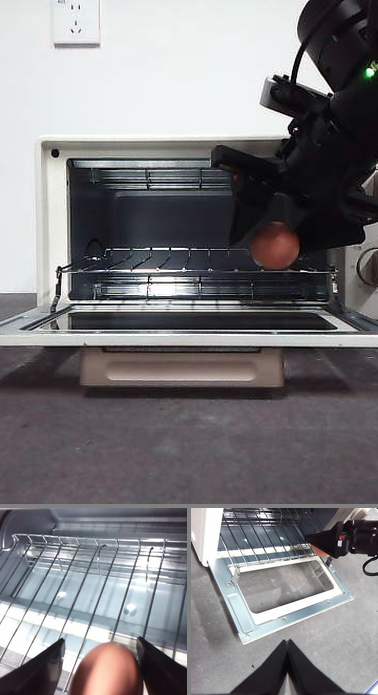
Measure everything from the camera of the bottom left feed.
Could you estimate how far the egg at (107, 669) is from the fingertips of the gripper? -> 3.1 centimeters away.
